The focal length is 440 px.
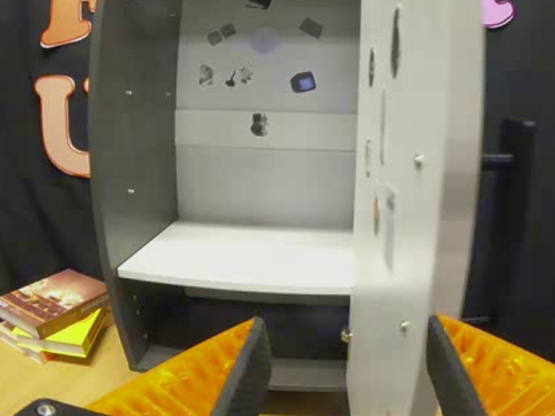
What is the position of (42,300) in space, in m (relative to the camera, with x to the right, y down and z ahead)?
(-0.497, 0.238, 0.809)

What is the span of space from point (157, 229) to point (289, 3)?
510mm

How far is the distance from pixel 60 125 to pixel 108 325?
0.588 m

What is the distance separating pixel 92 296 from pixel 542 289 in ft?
3.559

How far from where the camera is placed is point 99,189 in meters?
0.538

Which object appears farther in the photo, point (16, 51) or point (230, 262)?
point (16, 51)

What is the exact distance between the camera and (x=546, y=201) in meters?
0.944

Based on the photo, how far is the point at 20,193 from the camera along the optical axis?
43.75 inches

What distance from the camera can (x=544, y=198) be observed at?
3.094 feet

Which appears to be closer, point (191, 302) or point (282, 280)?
point (282, 280)

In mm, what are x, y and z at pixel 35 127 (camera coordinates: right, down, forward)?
(-683, -220, 1070)

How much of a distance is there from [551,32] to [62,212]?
4.566ft

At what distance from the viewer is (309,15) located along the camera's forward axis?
707 millimetres

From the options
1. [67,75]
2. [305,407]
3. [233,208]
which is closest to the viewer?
[305,407]

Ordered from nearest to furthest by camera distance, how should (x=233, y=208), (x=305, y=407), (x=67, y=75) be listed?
(x=305, y=407)
(x=233, y=208)
(x=67, y=75)

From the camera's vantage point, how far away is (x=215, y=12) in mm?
728

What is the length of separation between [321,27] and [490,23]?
47.5cm

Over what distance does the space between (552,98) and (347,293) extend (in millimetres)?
797

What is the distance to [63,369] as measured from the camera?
2.430 ft

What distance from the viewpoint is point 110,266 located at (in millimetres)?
566

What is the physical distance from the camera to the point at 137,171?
0.642 m

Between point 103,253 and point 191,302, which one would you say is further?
point 191,302

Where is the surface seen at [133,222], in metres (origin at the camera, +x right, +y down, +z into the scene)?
(-0.216, 0.031, 0.631)
